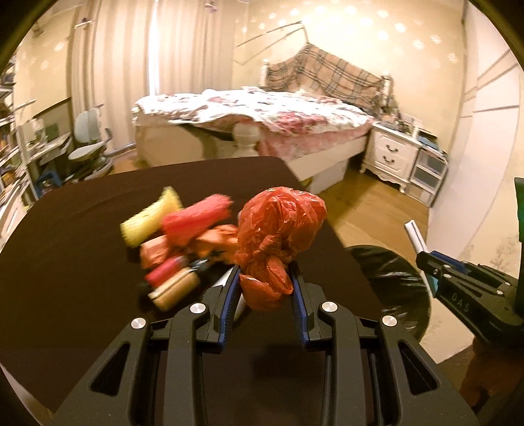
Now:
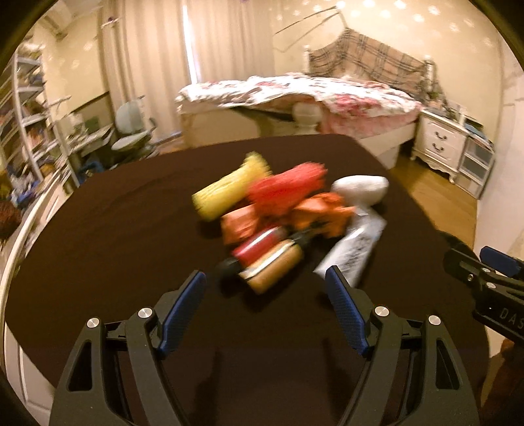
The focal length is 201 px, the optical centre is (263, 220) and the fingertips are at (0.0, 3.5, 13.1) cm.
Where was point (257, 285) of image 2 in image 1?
[161, 304]
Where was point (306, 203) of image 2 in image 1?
[206, 235]
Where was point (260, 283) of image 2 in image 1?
[163, 303]
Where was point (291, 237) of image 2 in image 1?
[191, 265]
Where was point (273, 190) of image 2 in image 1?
[177, 224]
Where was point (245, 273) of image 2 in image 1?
[152, 294]
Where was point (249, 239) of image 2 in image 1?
[160, 265]
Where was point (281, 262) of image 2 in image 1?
[180, 286]
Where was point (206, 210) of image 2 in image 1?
[130, 238]
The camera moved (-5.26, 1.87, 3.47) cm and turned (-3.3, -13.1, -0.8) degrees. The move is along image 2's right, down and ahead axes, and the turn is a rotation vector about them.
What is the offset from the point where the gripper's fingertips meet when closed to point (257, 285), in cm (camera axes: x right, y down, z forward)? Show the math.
Same point in image 1: (161, 304)
Lens distortion: too large to triangulate
Depth: about 14.3 cm
Right of the camera: about -0.4 cm
Down from the camera: about 4.8 cm
Offset = (right, down, depth) - fingertips = (-0.4, 4.8, 14.3) - (0.0, 3.5, 13.1) = (-0.4, 1.3, 1.2) cm
Between the fingers? maybe
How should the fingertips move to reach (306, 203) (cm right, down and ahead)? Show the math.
Same point in image 1: (206, 235)
Lens distortion: small
Without the rotation = (206, 235) rotated by (3.3, 13.1, 0.8) degrees = (253, 223)
Shift in x = 253 - 306 = -53 px
Pixels from centre = 253 - 263 = -10 px
Depth = (focal length * move right - pixels from centre * move ahead) / shift = (201 * (-5.26) - (-10) * 3.47) / (-53) = (-1057.26 - (-34.7)) / (-53) = -1022.56 / (-53) = 19.3 cm
Right of the camera = (x - centre x) * depth / focal length = (306 - 263) * 19.3 / 201 = 4.1 cm
Down from the camera = (y - centre y) * depth / focal length = (203 - 220) * 19.3 / 201 = -1.6 cm
Offset = (right, down, depth) - fingertips = (4.1, -1.6, 19.3) - (0.0, 3.5, 13.1) = (4.1, -5.1, 6.2) cm
Between the fingers? no
